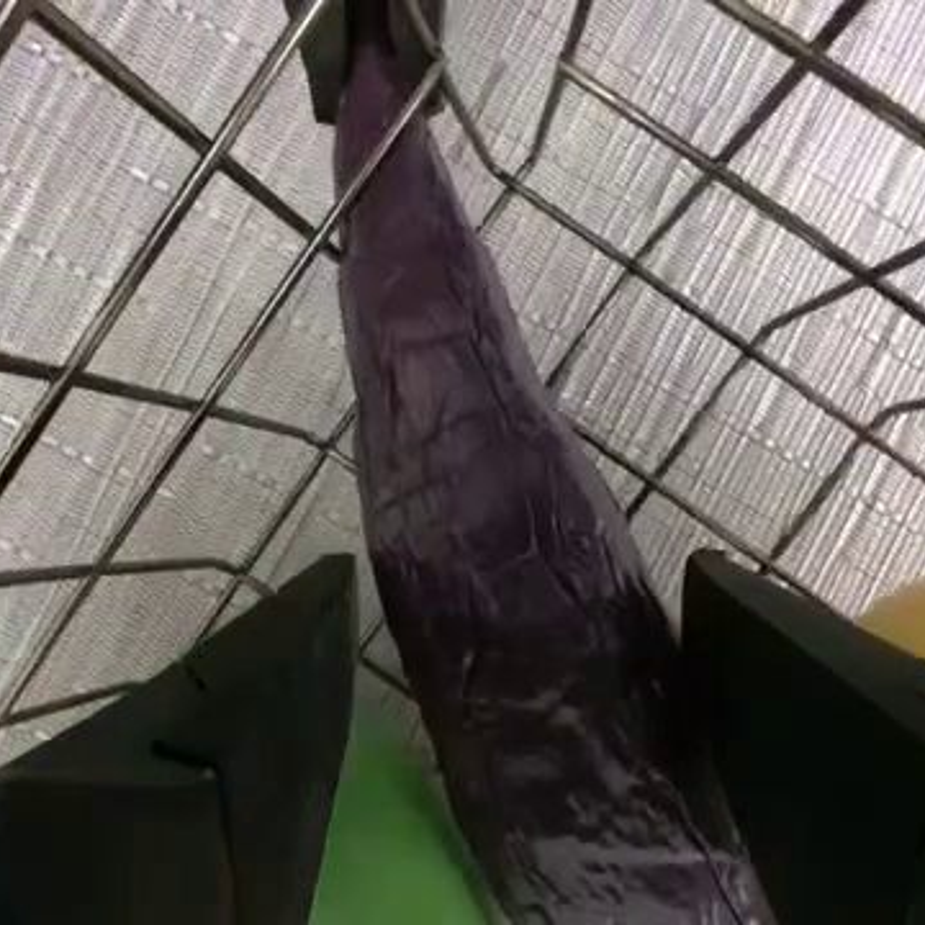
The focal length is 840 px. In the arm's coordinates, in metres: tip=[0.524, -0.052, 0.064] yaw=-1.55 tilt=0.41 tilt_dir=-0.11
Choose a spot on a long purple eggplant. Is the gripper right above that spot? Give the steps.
Long purple eggplant: at (528, 625)
Spot straight below the gripper: (538, 597)
Error right in the image ≈ -0.003 m
Error up in the image ≈ -0.001 m
Image right, in the arm's axes = (cos(yaw), sin(yaw)) = (cos(-1.55), sin(-1.55)) = (0.021, -1.000)
Image up, in the arm's axes = (-sin(yaw), cos(yaw)) = (1.000, 0.021)
Move = error right × image right + error up × image up = -0.003 × (0.021, -1.000) + (-0.001) × (1.000, 0.021) = (-0.001, 0.003) m
Goal = tip + move = (0.524, -0.052) + (-0.001, 0.003) = (0.523, -0.049) m
Length of the move = √((-0.001)² + 0.003²) = 0.003 m
Lined up (within 0.02 m)? 0.003 < 0.02, so yes
